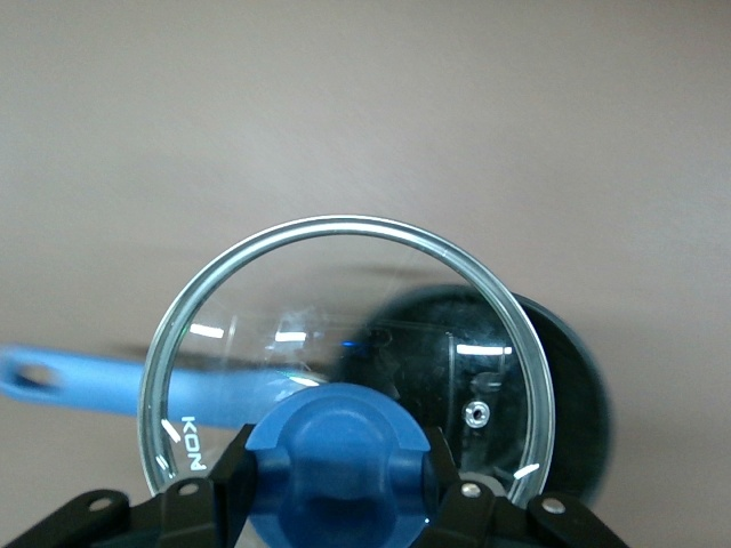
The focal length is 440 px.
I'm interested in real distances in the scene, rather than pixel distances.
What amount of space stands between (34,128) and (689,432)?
549 millimetres

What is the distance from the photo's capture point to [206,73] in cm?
32.5

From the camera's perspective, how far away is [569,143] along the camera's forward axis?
320 millimetres

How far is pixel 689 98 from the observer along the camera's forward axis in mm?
315

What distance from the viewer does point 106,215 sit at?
33.6cm

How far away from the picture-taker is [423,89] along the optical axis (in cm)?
32.1

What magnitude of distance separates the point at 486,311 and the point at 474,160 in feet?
0.588

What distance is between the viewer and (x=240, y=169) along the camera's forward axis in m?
0.330

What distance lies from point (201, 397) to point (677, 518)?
0.374m

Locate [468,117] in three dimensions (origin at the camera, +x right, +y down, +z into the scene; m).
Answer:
(0.073, -0.118, 0.321)

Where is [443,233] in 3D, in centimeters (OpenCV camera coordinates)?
(5.5, -3.4, 32.9)

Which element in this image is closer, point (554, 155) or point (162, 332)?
point (162, 332)

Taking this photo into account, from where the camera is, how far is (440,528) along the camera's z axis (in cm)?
9.1

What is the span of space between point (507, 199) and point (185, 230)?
24.3cm

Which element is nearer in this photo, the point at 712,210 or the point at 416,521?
the point at 416,521

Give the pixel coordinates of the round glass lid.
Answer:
(344,344)

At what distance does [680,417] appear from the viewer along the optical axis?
335 millimetres

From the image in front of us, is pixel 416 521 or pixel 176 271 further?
pixel 176 271
